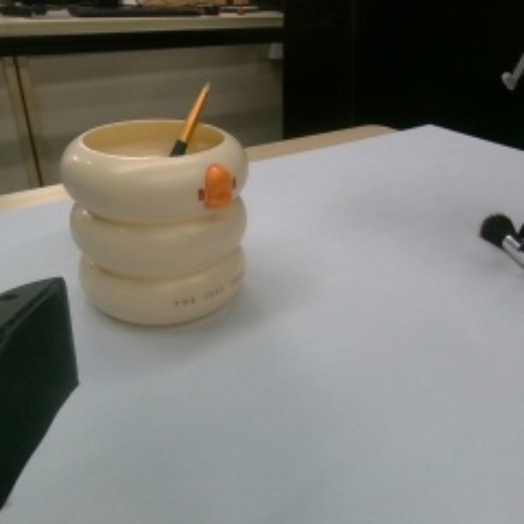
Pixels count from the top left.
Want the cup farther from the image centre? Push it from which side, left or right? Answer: right
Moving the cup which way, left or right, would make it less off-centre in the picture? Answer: right
